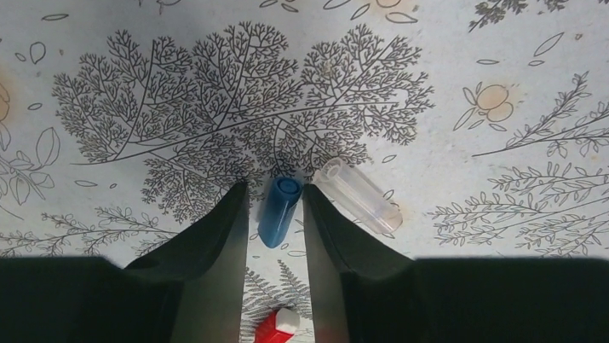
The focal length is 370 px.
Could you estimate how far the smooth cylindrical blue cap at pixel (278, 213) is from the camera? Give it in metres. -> about 0.151 metres
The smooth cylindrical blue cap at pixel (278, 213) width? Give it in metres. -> about 0.014 metres
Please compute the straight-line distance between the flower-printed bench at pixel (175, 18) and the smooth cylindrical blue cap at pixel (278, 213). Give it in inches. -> about 3.3 inches
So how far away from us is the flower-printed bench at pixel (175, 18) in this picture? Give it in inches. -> about 4.4 inches
